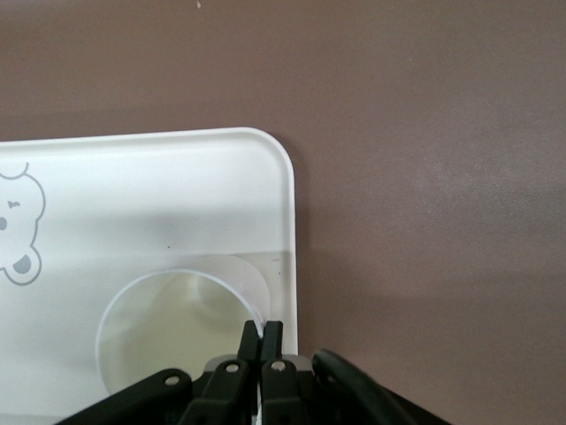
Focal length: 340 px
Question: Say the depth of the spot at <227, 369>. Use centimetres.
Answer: 11.6 cm

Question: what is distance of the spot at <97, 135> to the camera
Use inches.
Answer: 9.6 in

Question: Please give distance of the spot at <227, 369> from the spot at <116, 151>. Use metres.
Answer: 0.186 m

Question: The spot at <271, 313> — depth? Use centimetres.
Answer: 22.4 cm

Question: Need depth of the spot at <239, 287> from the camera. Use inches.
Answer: 6.4 in

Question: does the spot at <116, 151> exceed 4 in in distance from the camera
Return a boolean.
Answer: true

